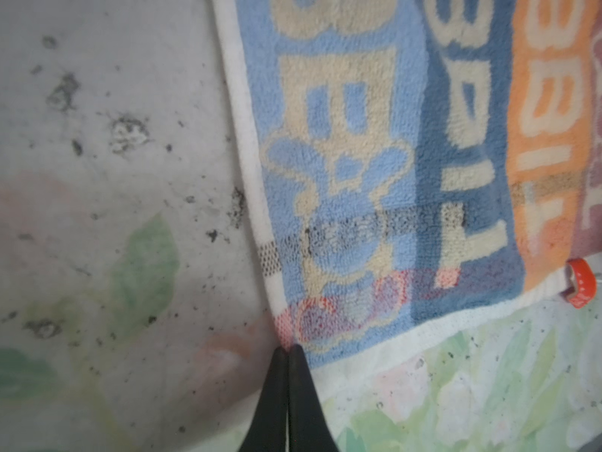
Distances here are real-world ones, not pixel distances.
Straight-line distance, the spot at pixel (491, 278) to the spot at pixel (64, 162): 0.173 m.
Seen from the camera, the spot at pixel (279, 127) lies at a depth of 0.080 m.
In this photo, of the spot at pixel (64, 162) and the spot at pixel (234, 414), the more distant one is the spot at pixel (234, 414).
The distance separating the spot at pixel (234, 414) and the spot at pixel (165, 286) is roughly 0.054 m.
Comparing the spot at pixel (330, 375) with the spot at pixel (491, 278), the nearer to the camera is the spot at pixel (330, 375).
The image puts the spot at pixel (165, 286) at a depth of 0.079 m.
The camera sees the spot at pixel (121, 342) at a depth of 0.077 m.
